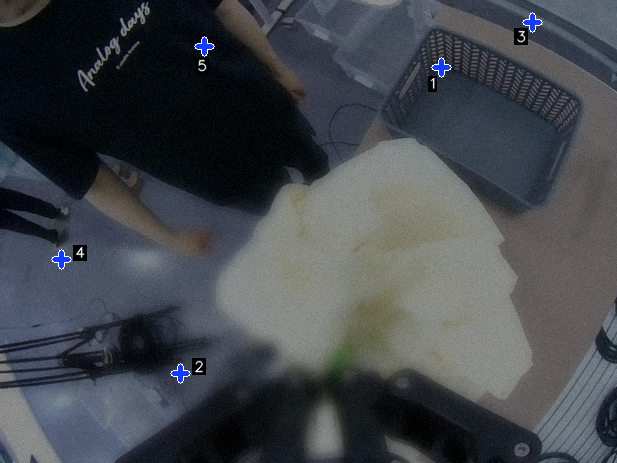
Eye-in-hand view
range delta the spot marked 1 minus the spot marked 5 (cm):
9
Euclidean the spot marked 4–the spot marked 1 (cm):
287
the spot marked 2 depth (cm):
179
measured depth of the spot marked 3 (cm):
133
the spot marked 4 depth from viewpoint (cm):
232
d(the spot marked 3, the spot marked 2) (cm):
274
